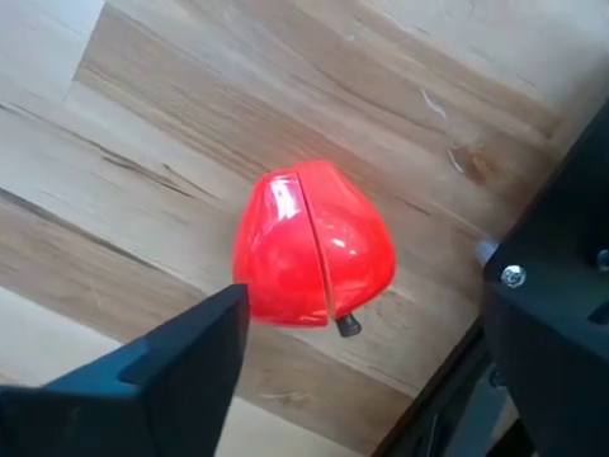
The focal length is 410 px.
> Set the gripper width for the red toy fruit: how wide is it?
Around 55 millimetres, I'd say.
